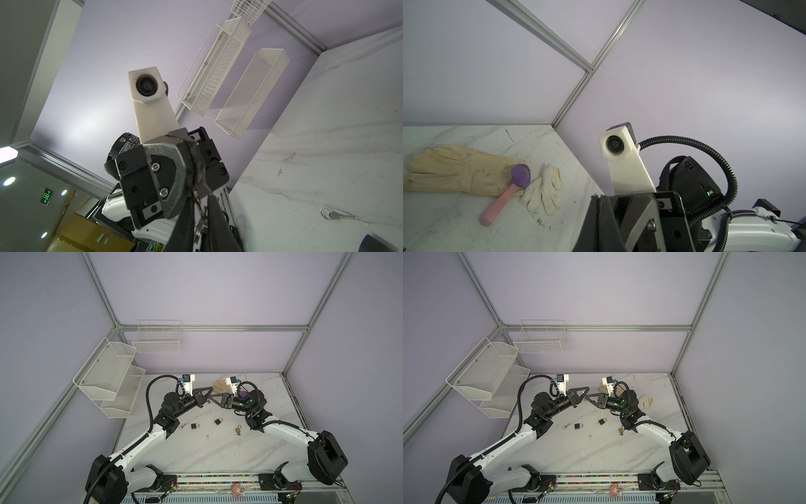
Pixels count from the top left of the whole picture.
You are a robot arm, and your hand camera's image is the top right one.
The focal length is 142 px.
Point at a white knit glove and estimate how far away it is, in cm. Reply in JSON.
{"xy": [545, 191], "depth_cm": 47.8}
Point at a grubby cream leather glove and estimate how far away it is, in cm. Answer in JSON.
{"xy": [457, 170], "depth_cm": 35.7}
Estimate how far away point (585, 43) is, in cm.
62.6
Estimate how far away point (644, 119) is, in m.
0.702
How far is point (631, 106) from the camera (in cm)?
72.4
